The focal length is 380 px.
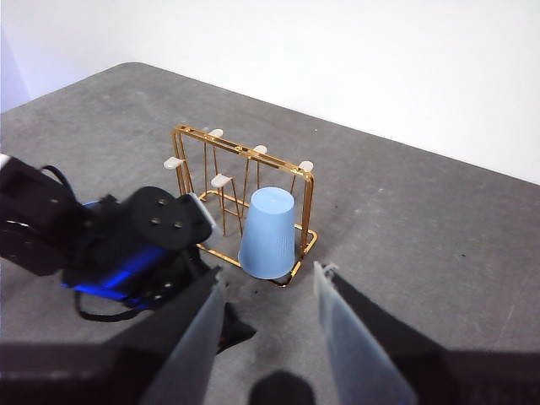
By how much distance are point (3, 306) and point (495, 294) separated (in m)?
0.693

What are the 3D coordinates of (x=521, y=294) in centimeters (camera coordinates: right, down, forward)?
(36.6, 14.1, 57.2)

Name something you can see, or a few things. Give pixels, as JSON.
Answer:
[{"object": "rack", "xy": [240, 181]}]

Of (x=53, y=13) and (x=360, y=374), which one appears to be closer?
(x=360, y=374)

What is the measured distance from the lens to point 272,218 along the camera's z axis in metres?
0.467

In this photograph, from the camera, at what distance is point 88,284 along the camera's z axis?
317 mm

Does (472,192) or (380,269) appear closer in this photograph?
(380,269)

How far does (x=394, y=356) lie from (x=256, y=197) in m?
0.413

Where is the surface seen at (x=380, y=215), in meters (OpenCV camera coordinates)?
(0.186, 0.026, 0.684)

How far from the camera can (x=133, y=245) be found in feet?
0.952

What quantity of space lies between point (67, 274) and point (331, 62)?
0.707m

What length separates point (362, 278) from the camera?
579 mm

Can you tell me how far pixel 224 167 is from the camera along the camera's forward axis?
765mm

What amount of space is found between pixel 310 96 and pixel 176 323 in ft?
2.903

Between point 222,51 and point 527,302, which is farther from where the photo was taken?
point 222,51

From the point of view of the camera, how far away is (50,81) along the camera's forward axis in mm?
1337

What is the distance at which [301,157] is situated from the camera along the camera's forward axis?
2.637ft

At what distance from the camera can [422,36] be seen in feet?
2.392
